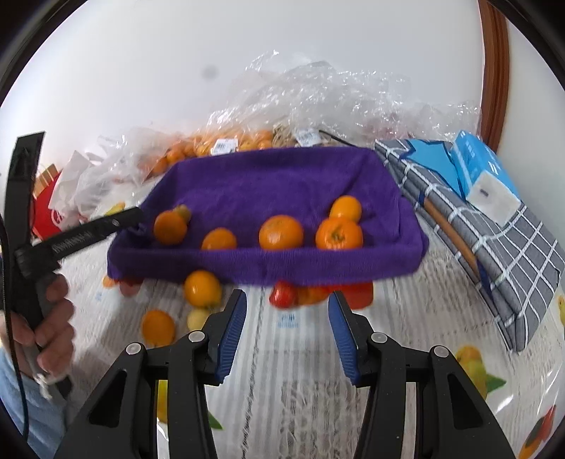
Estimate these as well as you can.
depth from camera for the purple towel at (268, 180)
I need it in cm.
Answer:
Maybe 30.9 cm.
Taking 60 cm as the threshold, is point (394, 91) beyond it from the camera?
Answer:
Nope
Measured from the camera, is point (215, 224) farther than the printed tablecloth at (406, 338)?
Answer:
Yep
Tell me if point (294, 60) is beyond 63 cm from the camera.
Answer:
Nope
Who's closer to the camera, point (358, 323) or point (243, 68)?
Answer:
Point (358, 323) is the nearer one.
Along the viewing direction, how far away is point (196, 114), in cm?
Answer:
It's 41.3 cm away.
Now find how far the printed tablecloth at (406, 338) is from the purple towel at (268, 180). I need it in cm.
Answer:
26.6 cm
